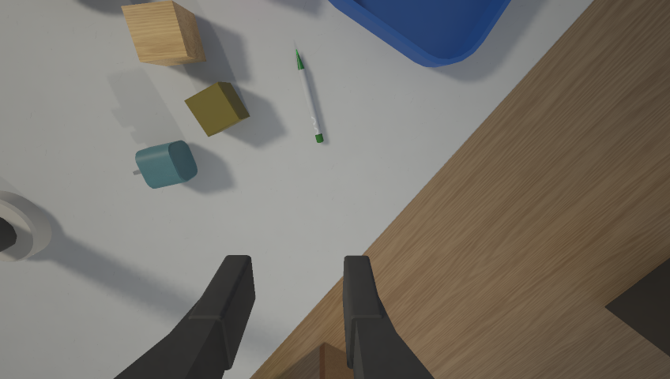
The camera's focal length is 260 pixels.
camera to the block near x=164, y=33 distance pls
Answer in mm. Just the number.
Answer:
234
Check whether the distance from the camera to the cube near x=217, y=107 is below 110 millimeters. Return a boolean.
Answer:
False
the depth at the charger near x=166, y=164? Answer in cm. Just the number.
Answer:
27.5
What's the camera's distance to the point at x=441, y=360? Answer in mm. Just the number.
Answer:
1552
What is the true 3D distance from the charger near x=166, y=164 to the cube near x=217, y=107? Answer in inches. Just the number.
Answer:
3.2
